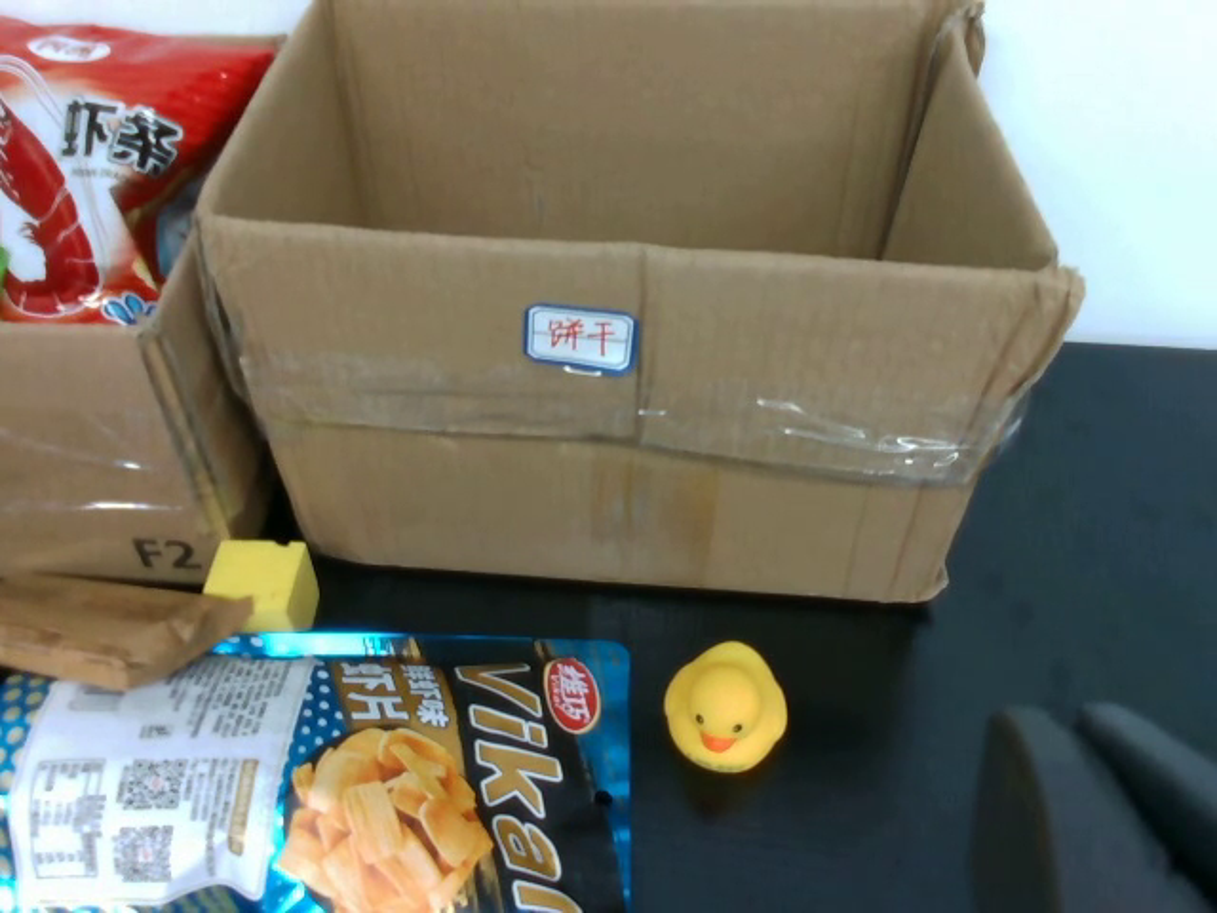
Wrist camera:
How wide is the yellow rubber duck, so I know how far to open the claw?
Around 4.6 cm.
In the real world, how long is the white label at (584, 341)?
Around 3.8 cm.
